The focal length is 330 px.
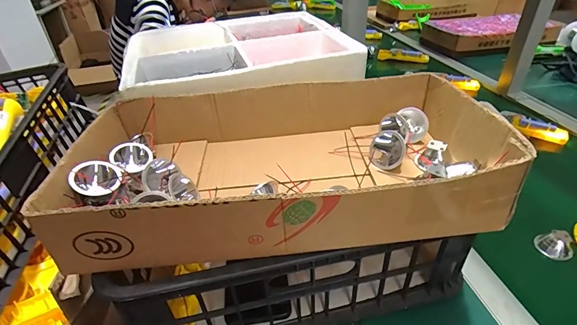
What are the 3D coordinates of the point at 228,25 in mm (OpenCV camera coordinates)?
(-126, -290, 702)

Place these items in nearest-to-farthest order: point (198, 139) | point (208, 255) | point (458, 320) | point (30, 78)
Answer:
1. point (208, 255)
2. point (458, 320)
3. point (198, 139)
4. point (30, 78)

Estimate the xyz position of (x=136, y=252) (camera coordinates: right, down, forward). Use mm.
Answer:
(-131, 77, 285)

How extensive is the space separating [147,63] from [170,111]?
179 mm

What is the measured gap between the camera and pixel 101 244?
27.4cm

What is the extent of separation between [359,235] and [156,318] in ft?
0.699

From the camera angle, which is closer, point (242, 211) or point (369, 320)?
point (242, 211)

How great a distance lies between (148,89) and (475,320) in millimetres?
503

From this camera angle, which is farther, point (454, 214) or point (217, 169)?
point (217, 169)

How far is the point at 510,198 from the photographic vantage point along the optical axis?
0.957 ft

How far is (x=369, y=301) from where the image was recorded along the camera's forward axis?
0.401 m

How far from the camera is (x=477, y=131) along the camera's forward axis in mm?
347

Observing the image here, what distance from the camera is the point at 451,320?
1.260 feet

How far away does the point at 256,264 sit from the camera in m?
0.303

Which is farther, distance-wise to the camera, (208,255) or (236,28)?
(236,28)

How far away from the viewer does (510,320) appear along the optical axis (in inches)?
15.13

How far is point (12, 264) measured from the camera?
461 millimetres

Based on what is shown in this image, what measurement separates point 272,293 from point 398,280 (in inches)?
6.56

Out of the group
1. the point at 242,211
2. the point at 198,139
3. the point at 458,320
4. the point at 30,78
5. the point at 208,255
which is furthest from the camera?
the point at 30,78

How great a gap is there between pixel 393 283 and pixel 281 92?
0.917 ft

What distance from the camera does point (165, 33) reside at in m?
0.650

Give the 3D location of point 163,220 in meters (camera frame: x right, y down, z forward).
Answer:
(-0.099, 0.046, 0.263)

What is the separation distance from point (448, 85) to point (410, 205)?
0.201 metres
